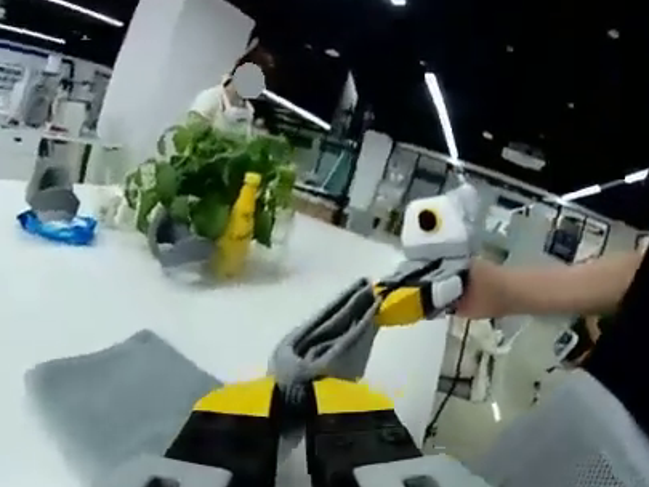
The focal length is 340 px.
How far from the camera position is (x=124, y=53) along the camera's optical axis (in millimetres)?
2980

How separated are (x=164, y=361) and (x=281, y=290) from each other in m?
0.371

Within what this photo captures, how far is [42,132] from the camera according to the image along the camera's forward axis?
1.863 m

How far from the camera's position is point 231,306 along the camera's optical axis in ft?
1.788

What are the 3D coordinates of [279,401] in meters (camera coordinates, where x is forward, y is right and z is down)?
(0.099, -0.014, 0.050)

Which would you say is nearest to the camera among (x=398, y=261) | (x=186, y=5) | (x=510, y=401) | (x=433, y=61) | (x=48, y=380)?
(x=48, y=380)

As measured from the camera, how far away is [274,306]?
605 millimetres

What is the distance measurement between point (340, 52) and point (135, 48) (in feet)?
8.277

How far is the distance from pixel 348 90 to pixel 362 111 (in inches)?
9.32

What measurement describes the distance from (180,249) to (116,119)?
11.154ft

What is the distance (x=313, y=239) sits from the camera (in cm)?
130.0

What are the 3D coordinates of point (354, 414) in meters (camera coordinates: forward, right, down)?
(0.081, 0.008, 0.045)

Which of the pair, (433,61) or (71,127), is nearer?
(71,127)

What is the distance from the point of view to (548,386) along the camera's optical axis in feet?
7.494

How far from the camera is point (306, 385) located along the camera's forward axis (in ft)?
0.343

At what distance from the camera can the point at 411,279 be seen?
329 millimetres

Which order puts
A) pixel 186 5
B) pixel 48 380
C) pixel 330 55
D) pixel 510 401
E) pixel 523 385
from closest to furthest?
pixel 48 380
pixel 510 401
pixel 523 385
pixel 186 5
pixel 330 55

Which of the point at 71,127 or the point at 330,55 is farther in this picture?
the point at 330,55

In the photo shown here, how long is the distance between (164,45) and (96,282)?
3248 mm

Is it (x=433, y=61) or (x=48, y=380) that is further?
(x=433, y=61)

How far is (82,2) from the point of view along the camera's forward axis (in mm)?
2997

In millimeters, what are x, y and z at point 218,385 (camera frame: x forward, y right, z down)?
(340, -115, 159)

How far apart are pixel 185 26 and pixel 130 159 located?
147.3cm
